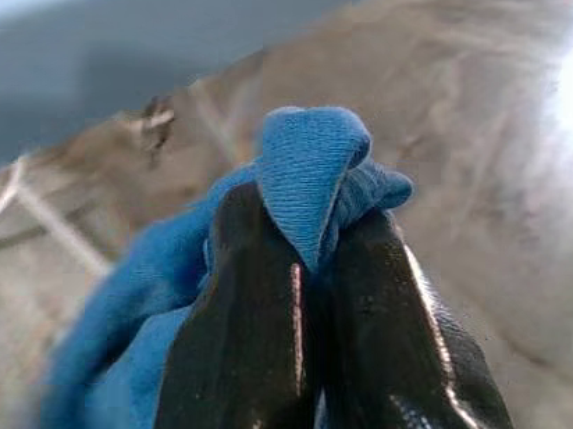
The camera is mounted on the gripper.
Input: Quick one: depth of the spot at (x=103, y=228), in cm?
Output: 98.9 cm, roughly.
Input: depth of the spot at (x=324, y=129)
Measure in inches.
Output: Estimated at 3.0 in.
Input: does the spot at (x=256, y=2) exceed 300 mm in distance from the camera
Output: no
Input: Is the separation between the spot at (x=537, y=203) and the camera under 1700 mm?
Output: yes
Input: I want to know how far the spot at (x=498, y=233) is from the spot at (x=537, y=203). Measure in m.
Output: Estimated: 0.146 m.
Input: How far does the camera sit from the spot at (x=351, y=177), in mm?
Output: Depth: 78 mm.
